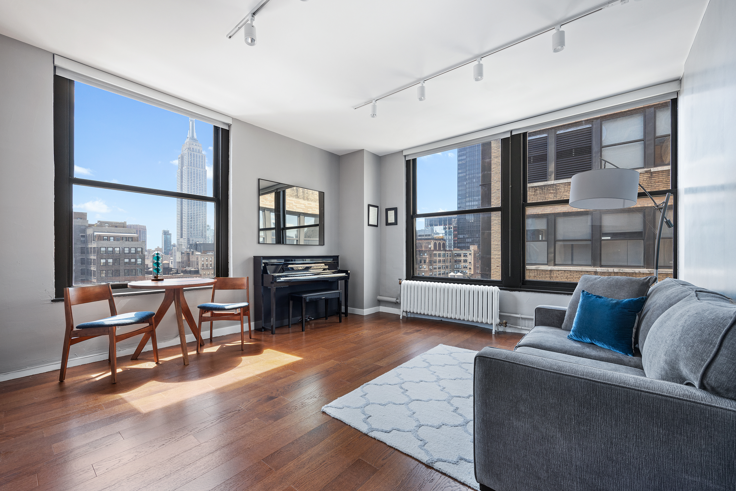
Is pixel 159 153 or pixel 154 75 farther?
pixel 159 153

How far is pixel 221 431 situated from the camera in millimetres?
2018

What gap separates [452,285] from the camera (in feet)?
16.3

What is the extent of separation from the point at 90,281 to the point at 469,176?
5069 millimetres

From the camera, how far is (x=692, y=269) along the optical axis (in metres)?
2.79

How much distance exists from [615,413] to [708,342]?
15.2 inches

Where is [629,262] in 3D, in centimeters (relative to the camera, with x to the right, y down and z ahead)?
(314, 20, 387)

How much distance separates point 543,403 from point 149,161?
14.7 ft

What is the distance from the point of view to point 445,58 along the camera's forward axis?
303cm

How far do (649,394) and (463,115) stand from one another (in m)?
3.91

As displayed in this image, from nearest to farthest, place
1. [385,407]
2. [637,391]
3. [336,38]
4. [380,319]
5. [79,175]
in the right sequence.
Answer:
1. [637,391]
2. [385,407]
3. [336,38]
4. [79,175]
5. [380,319]

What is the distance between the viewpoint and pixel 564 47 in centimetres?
286

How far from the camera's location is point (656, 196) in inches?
147

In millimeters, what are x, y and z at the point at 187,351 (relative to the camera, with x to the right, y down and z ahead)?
(-1846, 1084, 3285)

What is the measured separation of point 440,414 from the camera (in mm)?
2211

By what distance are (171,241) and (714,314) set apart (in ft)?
15.2

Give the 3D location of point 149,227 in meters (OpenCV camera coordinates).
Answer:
(-2.57, -0.21, 3.79)

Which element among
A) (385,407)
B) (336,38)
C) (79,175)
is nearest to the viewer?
(385,407)

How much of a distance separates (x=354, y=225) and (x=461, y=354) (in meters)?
3.05

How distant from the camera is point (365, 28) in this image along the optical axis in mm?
2637

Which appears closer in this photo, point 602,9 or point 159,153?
point 602,9

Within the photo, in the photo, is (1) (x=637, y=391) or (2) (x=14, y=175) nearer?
(1) (x=637, y=391)

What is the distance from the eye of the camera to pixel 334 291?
5.13m
